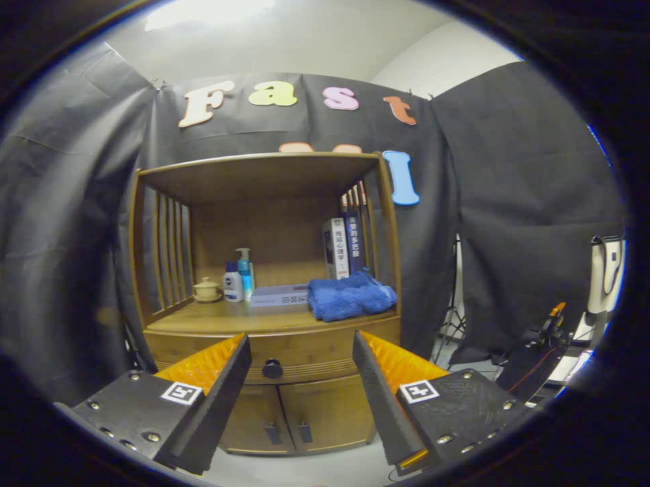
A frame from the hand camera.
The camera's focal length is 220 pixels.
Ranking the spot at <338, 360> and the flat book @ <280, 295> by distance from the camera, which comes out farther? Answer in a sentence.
That would be the flat book @ <280, 295>.
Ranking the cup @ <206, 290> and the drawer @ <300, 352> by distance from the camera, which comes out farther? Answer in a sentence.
That would be the cup.
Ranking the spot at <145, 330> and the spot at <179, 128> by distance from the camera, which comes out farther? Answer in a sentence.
That would be the spot at <179, 128>.
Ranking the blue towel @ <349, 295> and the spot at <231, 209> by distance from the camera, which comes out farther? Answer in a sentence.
That would be the spot at <231, 209>.
